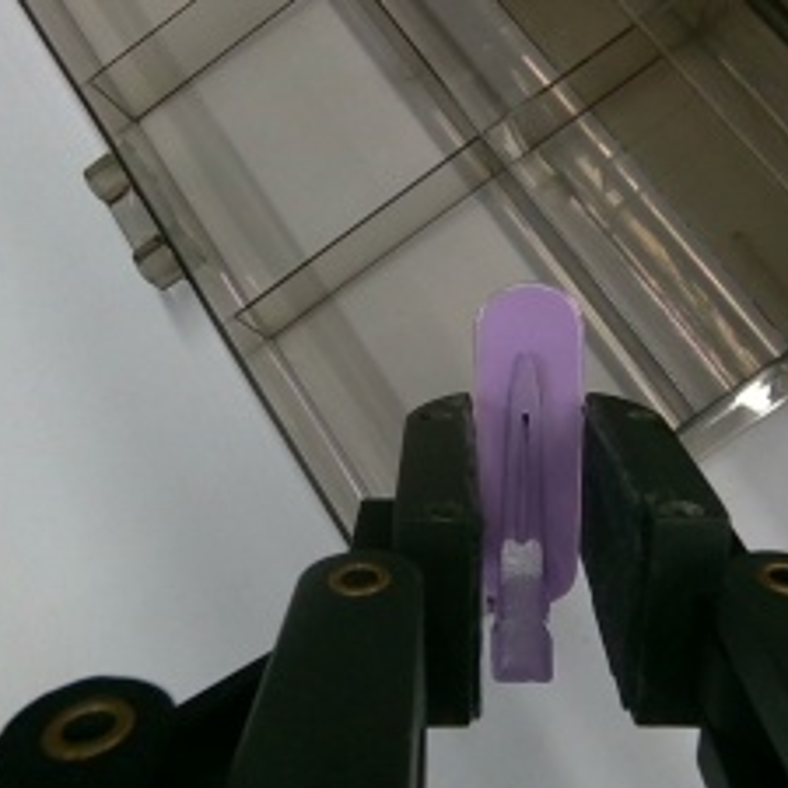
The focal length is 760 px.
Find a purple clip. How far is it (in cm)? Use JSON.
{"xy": [527, 334], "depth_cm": 9.1}
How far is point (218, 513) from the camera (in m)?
0.17
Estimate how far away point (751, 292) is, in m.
0.16
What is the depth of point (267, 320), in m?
0.17
